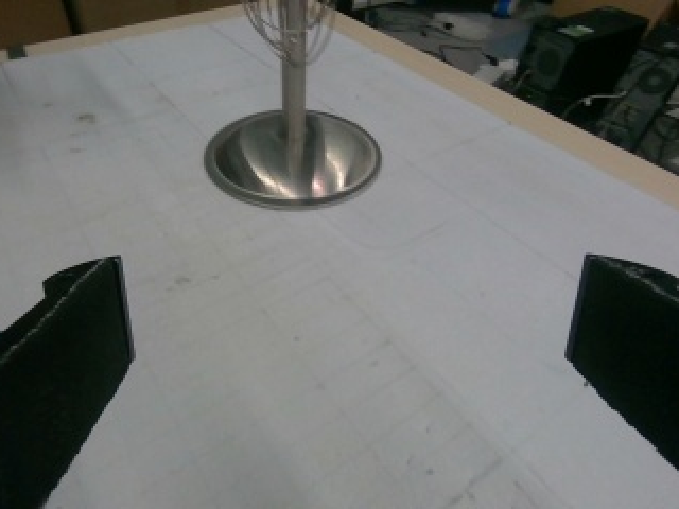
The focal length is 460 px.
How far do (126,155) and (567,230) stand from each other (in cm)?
34.7

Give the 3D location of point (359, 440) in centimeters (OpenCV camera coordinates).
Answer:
(0.9, 8.8, 22.0)

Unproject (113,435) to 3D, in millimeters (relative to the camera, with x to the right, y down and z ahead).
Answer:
(-107, 86, 209)

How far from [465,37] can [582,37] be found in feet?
3.357

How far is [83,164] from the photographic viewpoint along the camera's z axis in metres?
0.359

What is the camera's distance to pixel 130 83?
463 mm

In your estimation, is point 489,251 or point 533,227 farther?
point 533,227

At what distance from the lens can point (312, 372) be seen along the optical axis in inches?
9.57

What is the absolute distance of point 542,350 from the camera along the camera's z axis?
265mm

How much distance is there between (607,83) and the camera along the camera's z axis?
1.645m

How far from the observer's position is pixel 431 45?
7.431ft

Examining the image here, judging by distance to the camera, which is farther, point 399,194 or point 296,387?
point 399,194

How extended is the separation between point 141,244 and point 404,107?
0.952 feet

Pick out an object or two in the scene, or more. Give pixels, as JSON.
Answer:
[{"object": "whisk wires", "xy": [287, 26]}]

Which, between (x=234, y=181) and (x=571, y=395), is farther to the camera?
(x=234, y=181)

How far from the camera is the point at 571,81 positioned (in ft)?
5.109

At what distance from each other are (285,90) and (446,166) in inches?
5.75

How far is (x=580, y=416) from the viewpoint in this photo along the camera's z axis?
0.239 m
